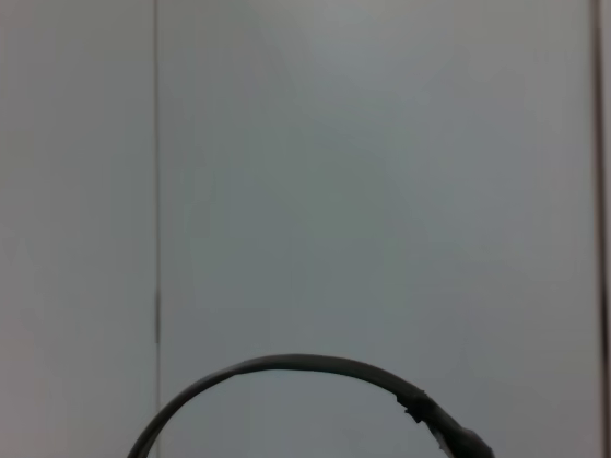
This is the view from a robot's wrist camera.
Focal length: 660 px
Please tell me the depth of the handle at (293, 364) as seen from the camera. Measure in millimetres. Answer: approx. 535 millimetres
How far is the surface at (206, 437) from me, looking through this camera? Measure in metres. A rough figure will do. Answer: approx. 0.59 metres
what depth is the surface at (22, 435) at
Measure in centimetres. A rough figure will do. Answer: approx. 72 centimetres
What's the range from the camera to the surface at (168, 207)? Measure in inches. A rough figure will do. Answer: approx. 24 inches
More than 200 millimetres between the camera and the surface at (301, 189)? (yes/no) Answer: yes
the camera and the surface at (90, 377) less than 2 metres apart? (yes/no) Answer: yes
